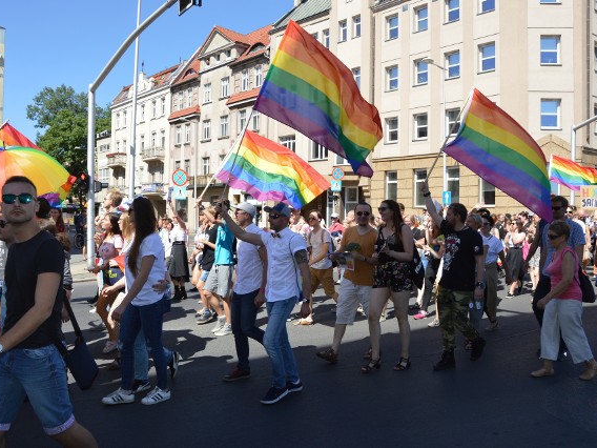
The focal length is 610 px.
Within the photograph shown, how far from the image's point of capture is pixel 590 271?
18.9 metres

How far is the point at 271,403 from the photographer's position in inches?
209

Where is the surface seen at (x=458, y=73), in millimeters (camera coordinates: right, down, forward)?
(8299, -7809, 31520)

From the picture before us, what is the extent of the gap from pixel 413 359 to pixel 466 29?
90.9 feet

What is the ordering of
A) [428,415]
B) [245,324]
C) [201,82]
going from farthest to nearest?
[201,82]
[245,324]
[428,415]

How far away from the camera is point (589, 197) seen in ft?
71.4

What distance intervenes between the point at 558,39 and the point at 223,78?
27.4m

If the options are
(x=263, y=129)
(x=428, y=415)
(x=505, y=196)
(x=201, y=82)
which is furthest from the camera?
(x=201, y=82)

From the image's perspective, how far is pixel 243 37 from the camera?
4997cm

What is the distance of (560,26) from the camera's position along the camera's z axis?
2927 cm

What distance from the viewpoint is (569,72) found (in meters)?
29.3

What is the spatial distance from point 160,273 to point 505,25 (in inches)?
1122

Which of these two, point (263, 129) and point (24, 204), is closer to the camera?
point (24, 204)

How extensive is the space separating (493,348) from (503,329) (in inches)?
54.6

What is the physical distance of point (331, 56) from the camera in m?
7.39

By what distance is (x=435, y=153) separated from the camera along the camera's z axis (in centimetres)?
3255

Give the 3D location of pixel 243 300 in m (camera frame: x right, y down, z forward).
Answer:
(-0.54, 0.75, 6.01)

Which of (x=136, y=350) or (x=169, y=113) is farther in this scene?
(x=169, y=113)

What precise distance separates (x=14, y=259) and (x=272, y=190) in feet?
25.2

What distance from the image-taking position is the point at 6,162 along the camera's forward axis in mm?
8310

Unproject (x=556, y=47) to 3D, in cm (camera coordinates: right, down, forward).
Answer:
(1252, -854, 2946)

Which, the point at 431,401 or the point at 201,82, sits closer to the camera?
the point at 431,401

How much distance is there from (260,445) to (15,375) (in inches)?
71.9
